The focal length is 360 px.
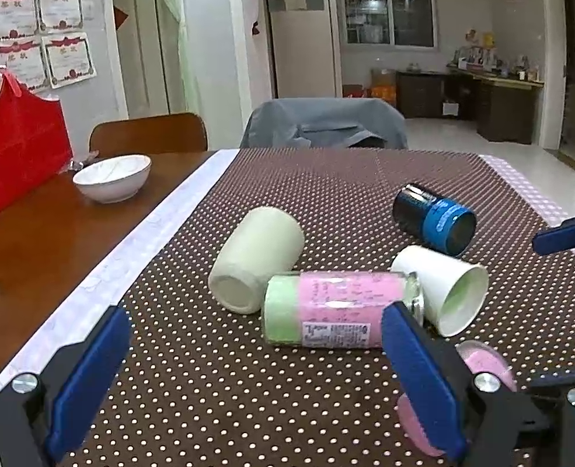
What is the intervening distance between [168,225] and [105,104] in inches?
46.04

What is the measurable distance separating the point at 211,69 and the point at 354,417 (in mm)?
2463

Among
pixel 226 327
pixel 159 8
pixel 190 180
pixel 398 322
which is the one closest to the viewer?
pixel 398 322

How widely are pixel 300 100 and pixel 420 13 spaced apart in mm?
4546

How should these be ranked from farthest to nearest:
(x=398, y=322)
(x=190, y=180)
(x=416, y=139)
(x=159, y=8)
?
(x=416, y=139), (x=159, y=8), (x=190, y=180), (x=398, y=322)

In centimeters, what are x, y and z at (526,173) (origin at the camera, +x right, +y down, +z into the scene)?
(218.0, -49.6, 270.0)

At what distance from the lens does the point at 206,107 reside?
7.882 feet

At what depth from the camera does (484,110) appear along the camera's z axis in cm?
358.4

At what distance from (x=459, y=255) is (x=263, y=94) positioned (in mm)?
2972

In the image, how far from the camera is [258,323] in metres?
0.352

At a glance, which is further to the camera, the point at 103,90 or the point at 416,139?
the point at 416,139

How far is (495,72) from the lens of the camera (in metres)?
3.861

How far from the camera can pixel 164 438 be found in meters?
0.233

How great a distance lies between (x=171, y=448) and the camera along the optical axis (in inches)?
8.87

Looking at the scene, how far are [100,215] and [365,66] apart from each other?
4951mm

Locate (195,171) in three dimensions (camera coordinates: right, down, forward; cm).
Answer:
(-19.9, -13.4, 76.1)

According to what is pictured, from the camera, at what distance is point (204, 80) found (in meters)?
2.308

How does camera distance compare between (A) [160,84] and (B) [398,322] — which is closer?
(B) [398,322]

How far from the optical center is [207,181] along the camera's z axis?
0.704 meters

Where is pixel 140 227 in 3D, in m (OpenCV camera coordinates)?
(-0.233, -0.008, 0.540)

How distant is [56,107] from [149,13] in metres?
1.642

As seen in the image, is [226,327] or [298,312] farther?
[226,327]

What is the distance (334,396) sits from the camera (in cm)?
26.9
